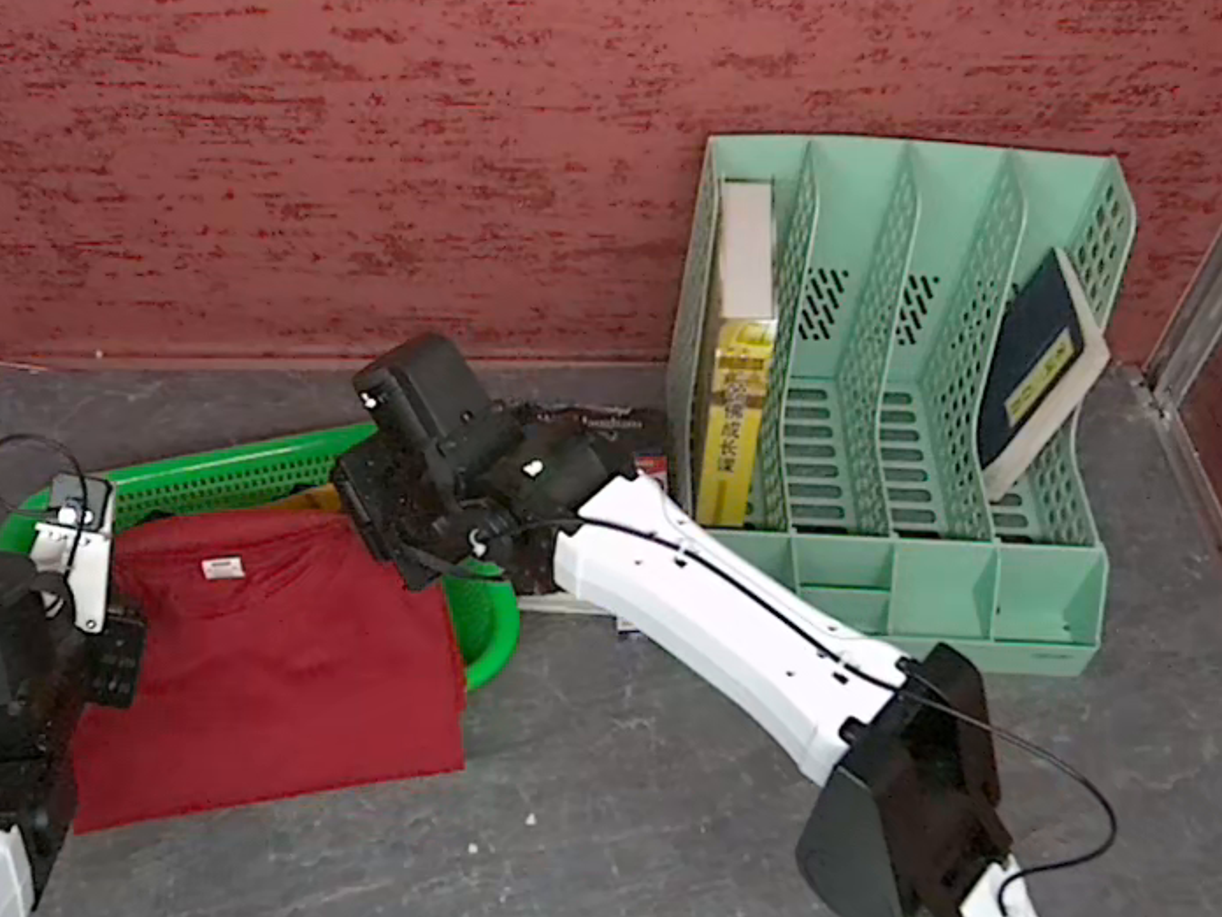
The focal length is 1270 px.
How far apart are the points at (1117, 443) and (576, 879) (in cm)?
68.0
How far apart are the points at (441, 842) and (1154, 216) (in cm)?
82.7
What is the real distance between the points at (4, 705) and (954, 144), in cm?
84.0
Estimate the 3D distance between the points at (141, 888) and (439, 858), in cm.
21.3
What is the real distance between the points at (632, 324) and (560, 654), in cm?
36.1
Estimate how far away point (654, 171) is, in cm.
108.8
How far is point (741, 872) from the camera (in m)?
0.92
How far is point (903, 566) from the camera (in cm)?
99.2
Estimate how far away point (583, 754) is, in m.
0.98
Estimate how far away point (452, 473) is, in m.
0.70
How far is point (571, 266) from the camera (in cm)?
117.8
